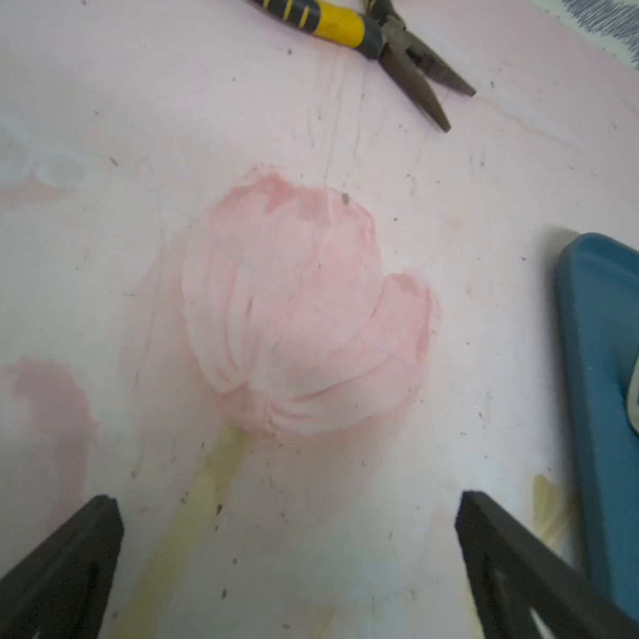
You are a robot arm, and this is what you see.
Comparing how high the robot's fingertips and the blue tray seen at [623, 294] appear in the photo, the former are lower.
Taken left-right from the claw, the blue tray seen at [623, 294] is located 19.4 cm to the right.
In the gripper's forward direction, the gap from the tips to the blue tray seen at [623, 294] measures 12.7 cm.
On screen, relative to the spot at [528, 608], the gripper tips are higher.
